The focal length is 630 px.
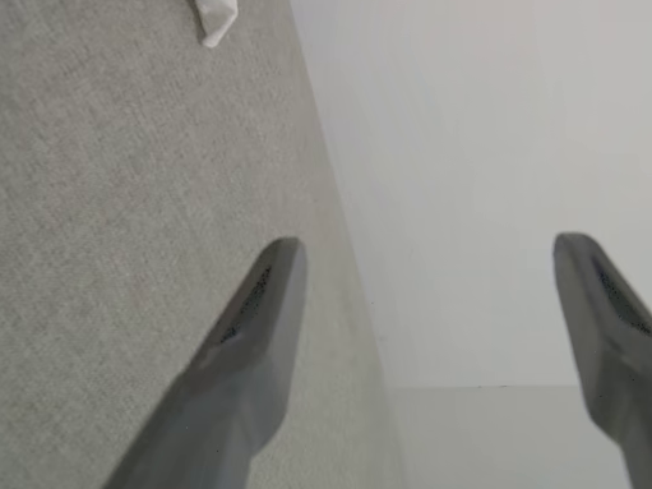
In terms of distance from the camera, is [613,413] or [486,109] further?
[486,109]

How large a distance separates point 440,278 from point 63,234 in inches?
24.02

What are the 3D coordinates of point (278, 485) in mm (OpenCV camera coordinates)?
(-22, 119, 339)

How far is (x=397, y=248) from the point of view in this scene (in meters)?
0.75

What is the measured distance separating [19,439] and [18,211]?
0.200ft

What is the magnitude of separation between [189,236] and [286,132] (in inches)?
5.07

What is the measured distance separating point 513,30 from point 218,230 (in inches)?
14.99

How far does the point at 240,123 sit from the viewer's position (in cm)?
30.8

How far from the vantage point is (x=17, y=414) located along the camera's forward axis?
18.8 cm

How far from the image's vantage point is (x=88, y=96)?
8.15 inches

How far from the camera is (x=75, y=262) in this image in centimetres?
20.3

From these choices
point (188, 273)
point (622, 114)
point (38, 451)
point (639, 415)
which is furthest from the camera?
point (622, 114)

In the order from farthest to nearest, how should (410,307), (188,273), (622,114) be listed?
(410,307), (622,114), (188,273)

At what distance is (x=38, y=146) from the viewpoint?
18.8cm

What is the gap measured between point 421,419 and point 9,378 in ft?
2.84

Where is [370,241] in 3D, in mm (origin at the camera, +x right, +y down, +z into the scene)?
(52, -3, 747)

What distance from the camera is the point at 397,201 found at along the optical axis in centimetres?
69.9

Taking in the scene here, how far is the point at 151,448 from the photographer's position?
0.256 ft

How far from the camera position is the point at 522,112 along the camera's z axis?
591 mm

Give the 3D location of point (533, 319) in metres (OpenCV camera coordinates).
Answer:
(0.261, 0.097, 0.787)

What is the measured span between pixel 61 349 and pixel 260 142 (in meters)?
0.16

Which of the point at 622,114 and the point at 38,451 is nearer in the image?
the point at 38,451
